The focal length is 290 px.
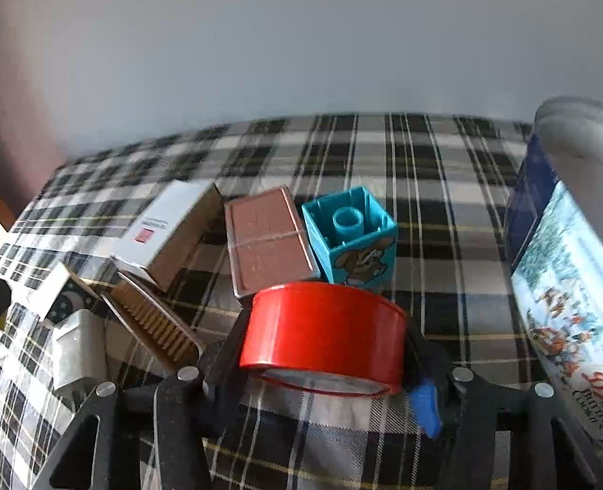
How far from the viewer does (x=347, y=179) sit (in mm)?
206

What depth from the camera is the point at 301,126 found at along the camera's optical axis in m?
0.272

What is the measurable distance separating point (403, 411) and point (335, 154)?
0.192 meters

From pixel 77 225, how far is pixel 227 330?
0.230 metres

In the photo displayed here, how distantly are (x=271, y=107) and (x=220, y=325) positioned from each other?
237 mm

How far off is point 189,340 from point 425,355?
10.3cm

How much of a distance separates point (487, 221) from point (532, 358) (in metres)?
0.093

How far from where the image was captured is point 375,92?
256 mm

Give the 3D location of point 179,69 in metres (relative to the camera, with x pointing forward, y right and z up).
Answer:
(0.264, -0.139, 0.193)

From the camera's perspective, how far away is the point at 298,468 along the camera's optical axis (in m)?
0.095

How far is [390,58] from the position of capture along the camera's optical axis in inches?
8.94

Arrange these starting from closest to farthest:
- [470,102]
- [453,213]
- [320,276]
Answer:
[320,276], [453,213], [470,102]

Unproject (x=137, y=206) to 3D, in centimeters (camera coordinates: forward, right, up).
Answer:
(23.7, -15.0, 3.4)

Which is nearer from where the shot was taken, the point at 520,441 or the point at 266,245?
the point at 520,441

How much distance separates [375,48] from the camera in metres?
0.222

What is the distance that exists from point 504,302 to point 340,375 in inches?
4.25

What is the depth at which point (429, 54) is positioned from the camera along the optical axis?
213 millimetres

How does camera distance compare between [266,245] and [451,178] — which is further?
[451,178]

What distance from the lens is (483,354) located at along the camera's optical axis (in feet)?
0.363

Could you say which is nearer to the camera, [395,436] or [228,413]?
[228,413]

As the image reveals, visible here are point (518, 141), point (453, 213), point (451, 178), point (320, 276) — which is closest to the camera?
point (320, 276)

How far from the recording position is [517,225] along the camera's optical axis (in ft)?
0.430

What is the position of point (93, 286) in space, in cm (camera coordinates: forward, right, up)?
(18.2, -15.9, -3.2)
